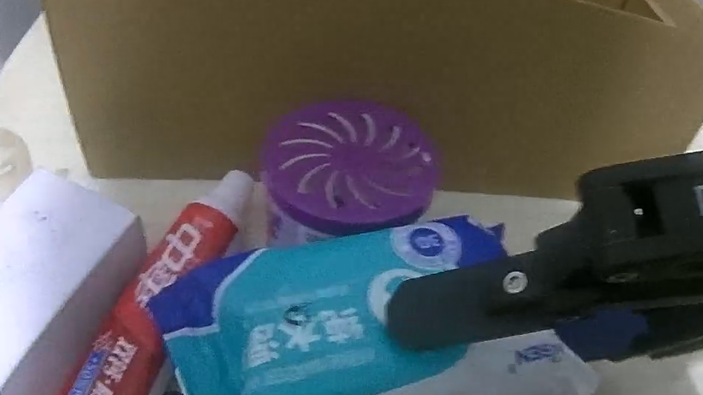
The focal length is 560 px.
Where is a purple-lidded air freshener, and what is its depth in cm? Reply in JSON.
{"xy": [345, 174], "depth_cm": 19.7}
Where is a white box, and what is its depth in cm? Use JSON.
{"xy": [24, 293], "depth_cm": 16.5}
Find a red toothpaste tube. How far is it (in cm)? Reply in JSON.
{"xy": [148, 301], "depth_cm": 18.1}
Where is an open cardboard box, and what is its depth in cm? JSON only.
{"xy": [372, 56], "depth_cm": 21.4}
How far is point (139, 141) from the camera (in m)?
0.236
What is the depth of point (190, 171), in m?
0.255
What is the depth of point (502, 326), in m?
0.130
